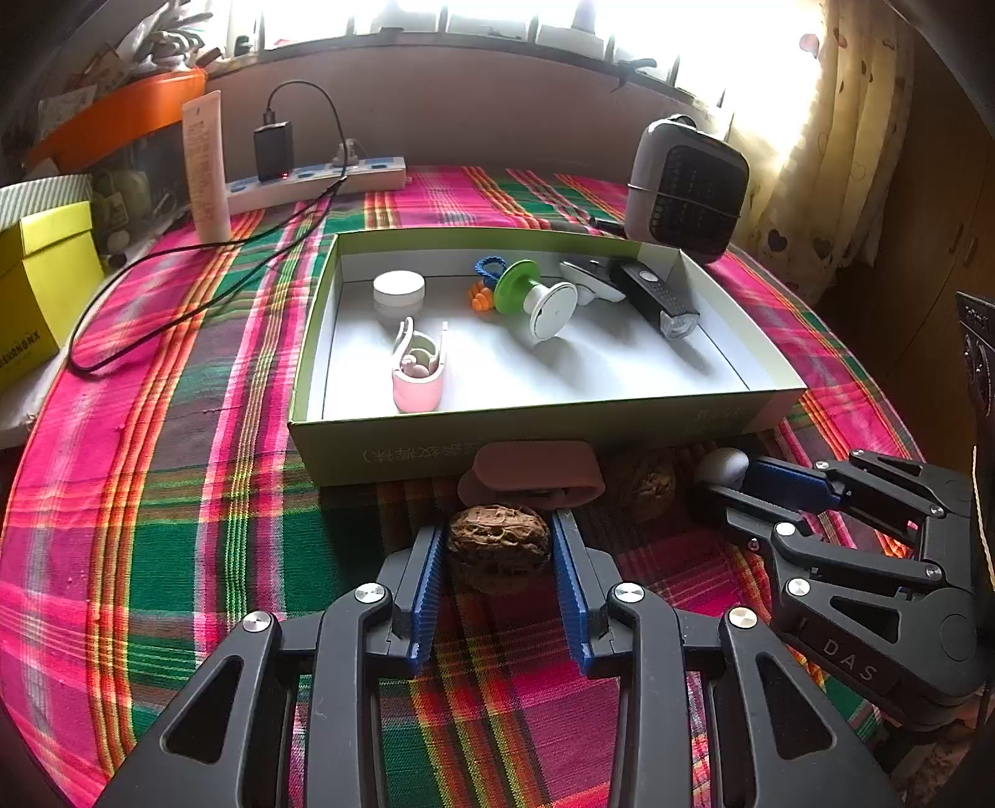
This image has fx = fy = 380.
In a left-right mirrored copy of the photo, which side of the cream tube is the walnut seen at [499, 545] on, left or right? left
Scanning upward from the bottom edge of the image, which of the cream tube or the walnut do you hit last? the cream tube
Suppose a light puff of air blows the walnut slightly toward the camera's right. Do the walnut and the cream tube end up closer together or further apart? further apart
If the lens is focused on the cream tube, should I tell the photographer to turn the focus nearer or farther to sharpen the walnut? nearer
